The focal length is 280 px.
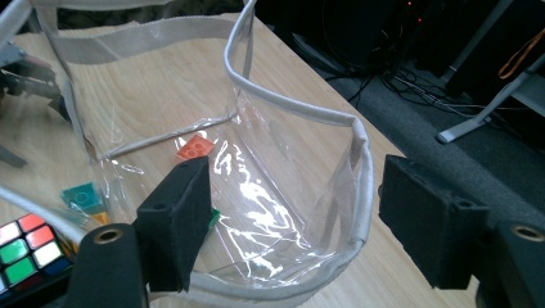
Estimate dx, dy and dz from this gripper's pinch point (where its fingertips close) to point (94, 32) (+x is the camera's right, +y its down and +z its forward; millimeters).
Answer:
(-149, -103, 107)

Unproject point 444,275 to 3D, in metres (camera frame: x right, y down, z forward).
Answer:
(0.042, 0.030, 0.069)

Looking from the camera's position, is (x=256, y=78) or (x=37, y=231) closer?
(x=37, y=231)

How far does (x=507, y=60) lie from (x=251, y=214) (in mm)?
1950

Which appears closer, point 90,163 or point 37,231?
point 37,231

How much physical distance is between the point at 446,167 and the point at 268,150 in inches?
53.08

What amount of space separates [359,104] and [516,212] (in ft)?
2.984

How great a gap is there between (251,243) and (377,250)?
158 millimetres

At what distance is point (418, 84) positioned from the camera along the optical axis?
6.115ft

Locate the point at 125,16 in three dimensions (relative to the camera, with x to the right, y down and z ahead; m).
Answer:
(-0.118, -0.111, 0.222)

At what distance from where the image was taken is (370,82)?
1.782m

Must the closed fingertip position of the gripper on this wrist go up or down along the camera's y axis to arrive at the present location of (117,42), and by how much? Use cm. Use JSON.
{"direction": "up", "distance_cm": 10.4}

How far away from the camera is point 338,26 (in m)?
1.574

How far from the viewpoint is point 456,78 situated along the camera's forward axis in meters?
1.799

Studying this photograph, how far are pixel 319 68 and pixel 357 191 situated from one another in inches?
67.00

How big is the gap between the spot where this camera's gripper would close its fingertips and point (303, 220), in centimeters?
25.5

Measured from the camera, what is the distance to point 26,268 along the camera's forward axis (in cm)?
21.5

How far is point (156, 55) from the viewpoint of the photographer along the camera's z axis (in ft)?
1.656

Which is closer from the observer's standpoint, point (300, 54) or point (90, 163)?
point (90, 163)

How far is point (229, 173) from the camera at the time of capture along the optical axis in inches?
14.76

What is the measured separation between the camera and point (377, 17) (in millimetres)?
1454

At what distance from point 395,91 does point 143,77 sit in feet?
5.424

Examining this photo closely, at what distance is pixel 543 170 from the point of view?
60.76 inches

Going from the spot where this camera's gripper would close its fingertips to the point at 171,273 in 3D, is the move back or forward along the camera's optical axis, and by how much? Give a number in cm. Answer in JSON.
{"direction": "back", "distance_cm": 4.5}

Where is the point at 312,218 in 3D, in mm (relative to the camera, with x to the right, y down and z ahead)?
(52, 83, 356)

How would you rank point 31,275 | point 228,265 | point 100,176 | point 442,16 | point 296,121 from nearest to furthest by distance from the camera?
1. point 31,275
2. point 228,265
3. point 100,176
4. point 296,121
5. point 442,16

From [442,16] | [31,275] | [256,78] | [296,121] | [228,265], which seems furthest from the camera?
[442,16]
